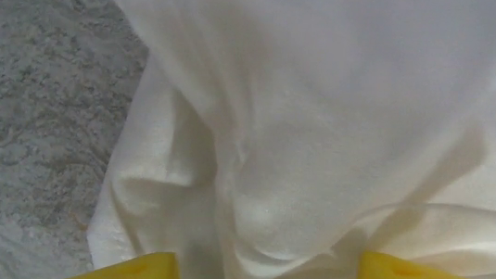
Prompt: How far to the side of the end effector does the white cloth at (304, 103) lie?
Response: Right by 0.6 cm

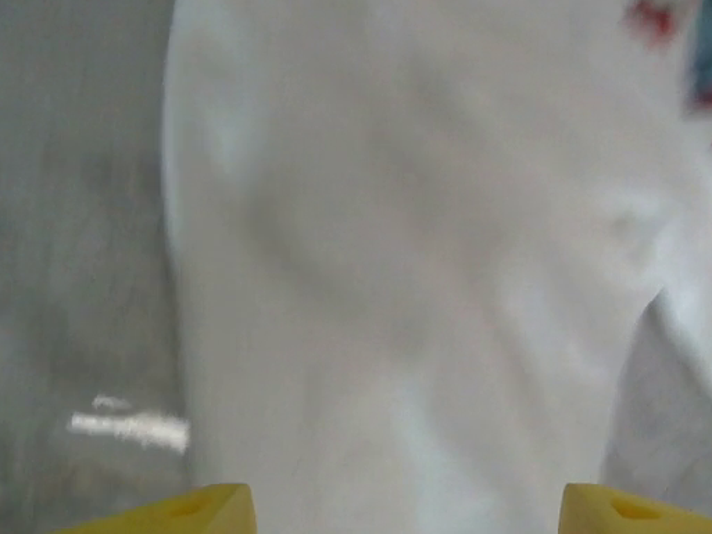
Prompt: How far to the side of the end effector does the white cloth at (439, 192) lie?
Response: Right by 1.0 cm

